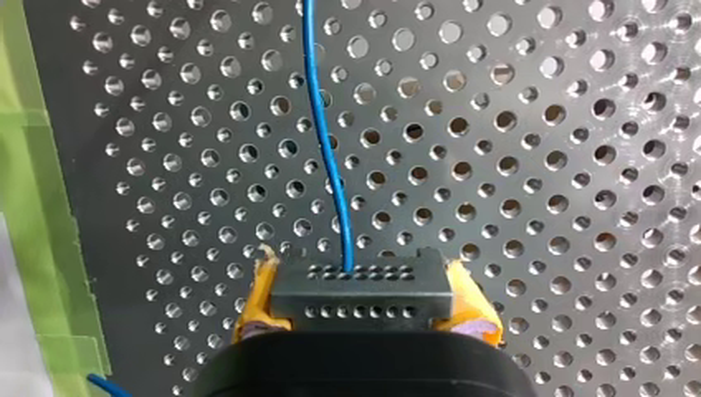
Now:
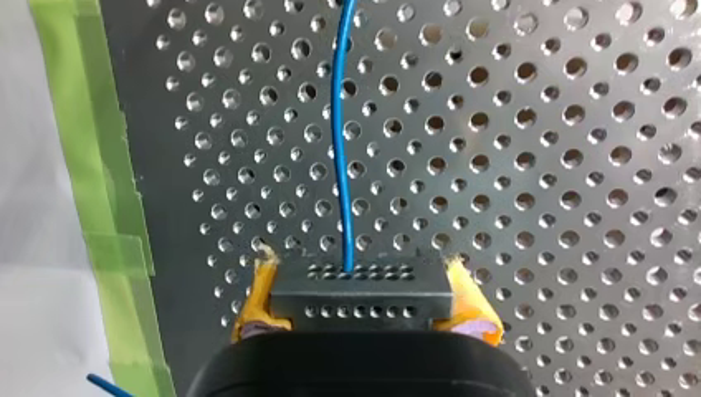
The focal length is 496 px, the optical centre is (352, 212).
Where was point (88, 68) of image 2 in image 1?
[38, 176]
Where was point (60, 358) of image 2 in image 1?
out of view
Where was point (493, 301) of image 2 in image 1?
hidden
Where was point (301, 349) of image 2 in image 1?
on the gripper
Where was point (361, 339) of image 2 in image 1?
on the gripper
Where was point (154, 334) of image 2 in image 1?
out of view
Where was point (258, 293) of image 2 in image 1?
on the gripper
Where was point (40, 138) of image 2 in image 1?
out of view
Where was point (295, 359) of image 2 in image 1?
on the gripper
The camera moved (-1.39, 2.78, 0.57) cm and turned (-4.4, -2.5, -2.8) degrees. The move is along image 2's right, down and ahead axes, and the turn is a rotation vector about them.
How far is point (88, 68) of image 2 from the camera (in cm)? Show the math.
Same point in image 1: (38, 176)
Lens distortion: small
Corrected for the turn = (38, 176) rotated by (4.4, 2.5, 2.8) degrees = (68, 124)
Disparity in y = 124 - 68 = 56 px
Pixels from centre = 124 - 212 = -88 px
Depth = (focal length * move down - pixels from centre * move ahead) / disparity = (496 * 2.78 - (-88) * 0.57) / 56 = (1378.88 - (-50.16)) / 56 = 1429.04 / 56 = 25.5 cm
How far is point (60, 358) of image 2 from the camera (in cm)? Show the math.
Same point in image 1: out of view, so can't triangulate
Depth by eye: about 34.3 cm
